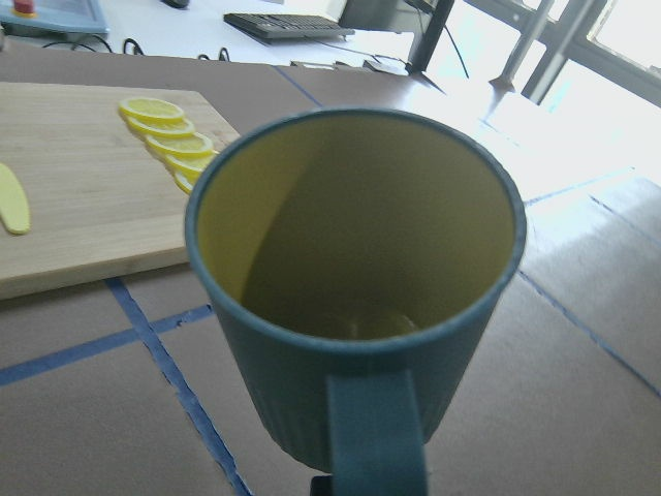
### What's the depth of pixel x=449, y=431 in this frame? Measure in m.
0.324 metres, roughly.

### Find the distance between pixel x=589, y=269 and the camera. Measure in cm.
I'd estimate 61.0 centimetres.

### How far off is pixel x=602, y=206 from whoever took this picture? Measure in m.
That's 0.827 metres.

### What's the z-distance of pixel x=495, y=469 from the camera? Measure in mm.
Its depth is about 314 millimetres.

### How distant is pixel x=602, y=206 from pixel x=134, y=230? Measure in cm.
It comes to 78.2 centimetres.

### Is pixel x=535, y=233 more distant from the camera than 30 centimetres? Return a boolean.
True

